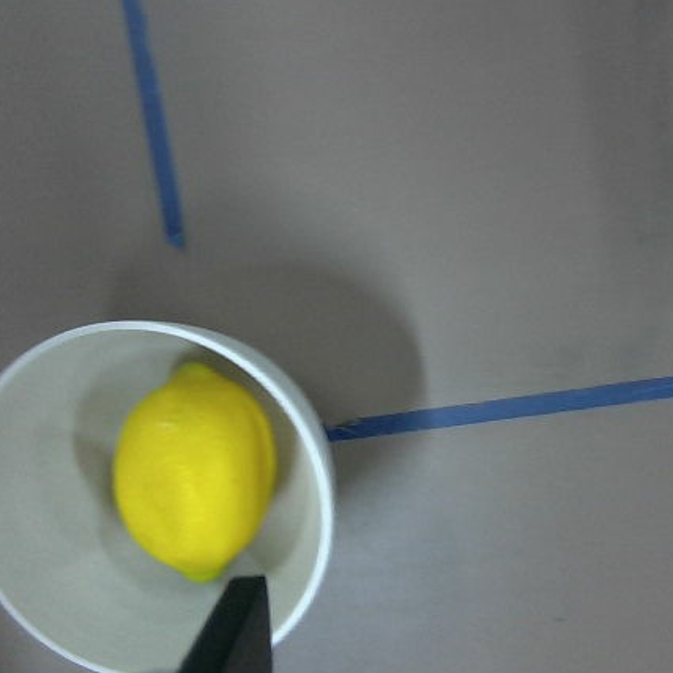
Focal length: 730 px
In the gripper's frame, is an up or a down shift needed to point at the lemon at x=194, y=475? Down
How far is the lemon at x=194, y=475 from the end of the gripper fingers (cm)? About 20 centimetres
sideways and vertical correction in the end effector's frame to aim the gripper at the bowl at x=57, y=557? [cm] Left by 19 centimetres; down by 7 centimetres
